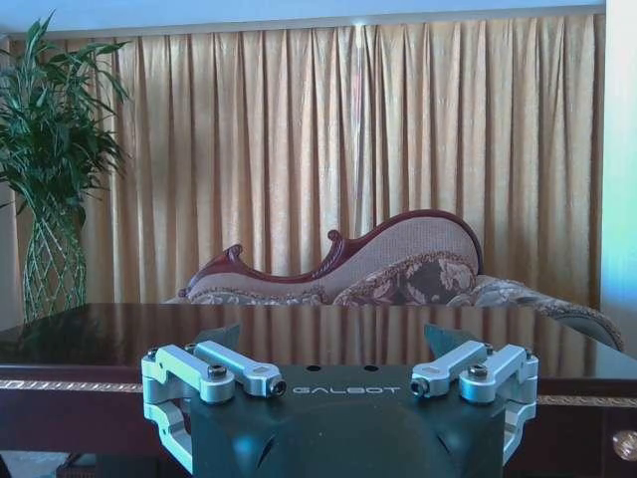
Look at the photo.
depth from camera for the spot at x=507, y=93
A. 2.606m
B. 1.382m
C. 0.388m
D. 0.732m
A
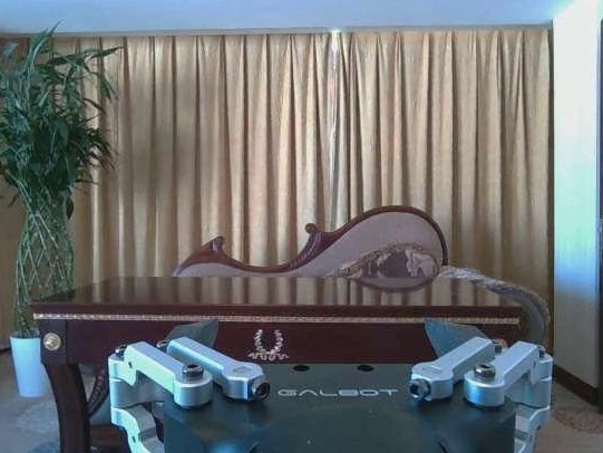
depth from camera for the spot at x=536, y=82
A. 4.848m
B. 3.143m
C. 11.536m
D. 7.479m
B
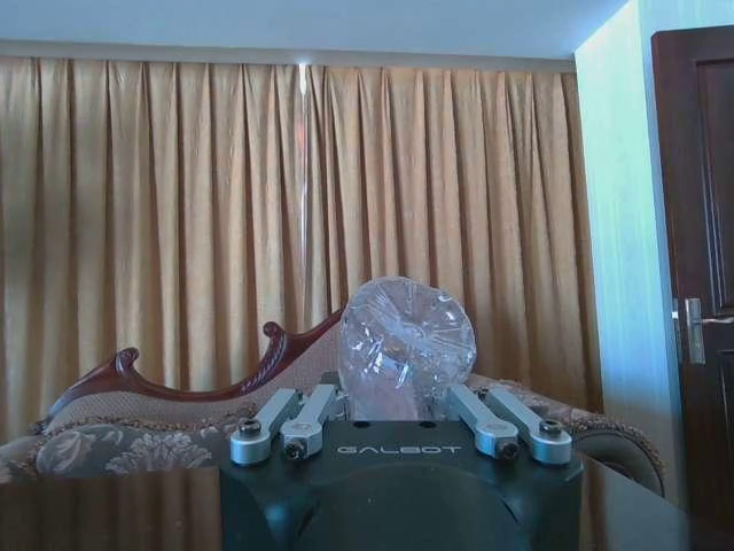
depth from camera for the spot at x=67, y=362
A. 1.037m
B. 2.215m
B
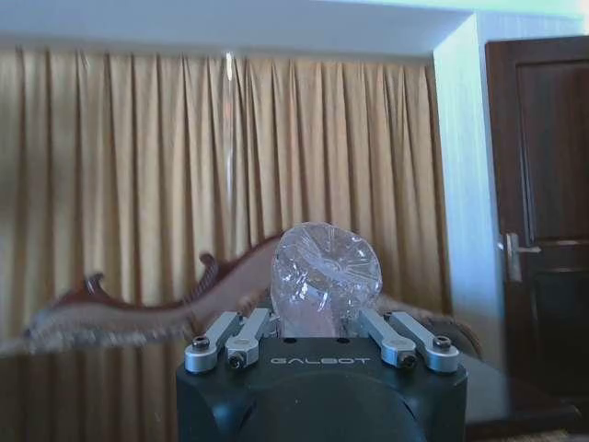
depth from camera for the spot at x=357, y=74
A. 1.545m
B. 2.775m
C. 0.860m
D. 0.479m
B
